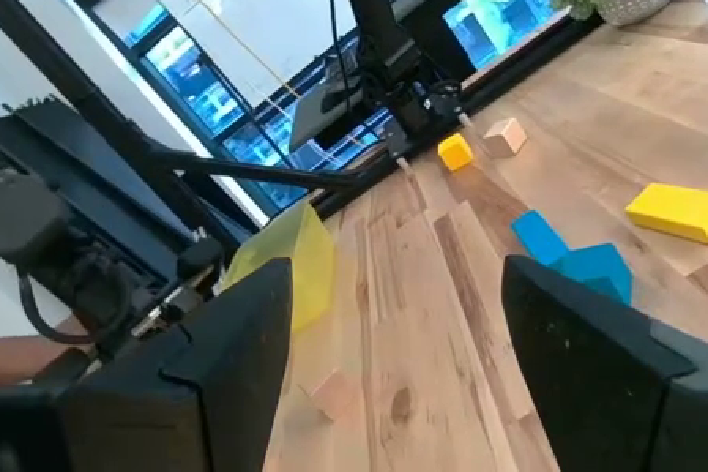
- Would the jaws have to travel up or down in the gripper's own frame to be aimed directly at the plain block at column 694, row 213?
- down
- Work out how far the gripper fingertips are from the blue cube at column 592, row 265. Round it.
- 24 cm
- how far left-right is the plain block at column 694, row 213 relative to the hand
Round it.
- right: 19 cm
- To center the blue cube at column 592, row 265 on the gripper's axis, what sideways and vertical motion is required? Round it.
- right: 13 cm, then down: 10 cm
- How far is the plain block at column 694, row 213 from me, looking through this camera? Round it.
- 31 cm
